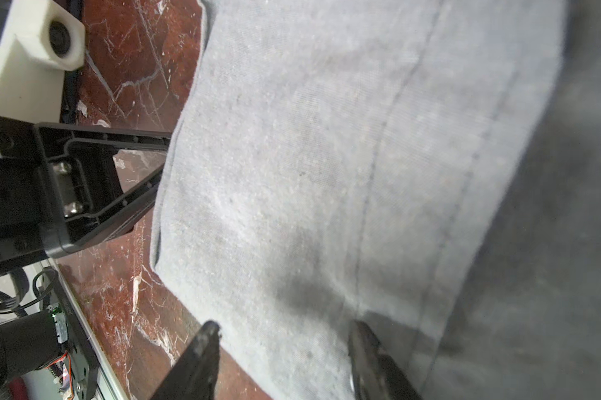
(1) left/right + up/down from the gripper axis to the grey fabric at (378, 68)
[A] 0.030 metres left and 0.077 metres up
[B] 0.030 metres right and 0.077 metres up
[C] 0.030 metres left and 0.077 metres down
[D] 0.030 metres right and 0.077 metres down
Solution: [B] 0.030 metres right and 0.077 metres up
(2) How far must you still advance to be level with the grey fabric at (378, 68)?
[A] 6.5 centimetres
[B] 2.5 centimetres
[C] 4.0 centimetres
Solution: [B] 2.5 centimetres
